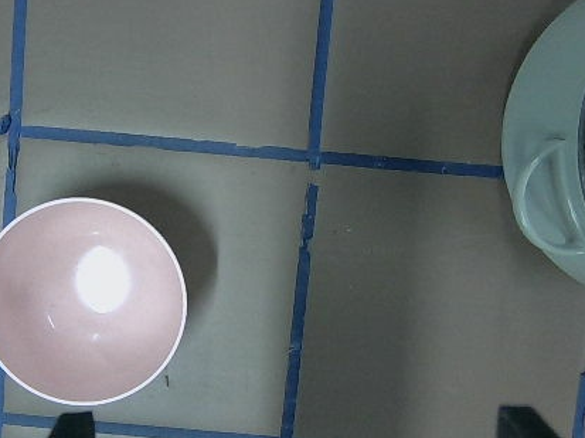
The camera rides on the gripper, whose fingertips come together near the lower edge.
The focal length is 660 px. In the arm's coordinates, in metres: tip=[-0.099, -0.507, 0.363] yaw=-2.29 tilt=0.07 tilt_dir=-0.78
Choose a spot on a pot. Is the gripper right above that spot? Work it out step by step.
Pot: pixel (534, 119)
Where the gripper would land: (258, 244)
Error right in the picture ≈ 0.185 m
Error up in the picture ≈ 0.090 m
Picture right, in the arm's axes = (cos(yaw), sin(yaw)) = (cos(-2.29), sin(-2.29)) = (-0.659, -0.752)
Picture up, in the arm's axes = (-sin(yaw), cos(yaw)) = (0.752, -0.659)
Move = error right * picture right + error up * picture up = 0.185 * (-0.659, -0.752) + 0.090 * (0.752, -0.659) = (-0.054, -0.198) m
Goal = tip + move = (-0.099, -0.507) + (-0.054, -0.198) = (-0.153, -0.705) m
Length of the move = sqrt((-0.054)^2 + (-0.198)^2) = 0.205 m
Lined up (within 0.02 m)? 0.205 >= 0.02, so no
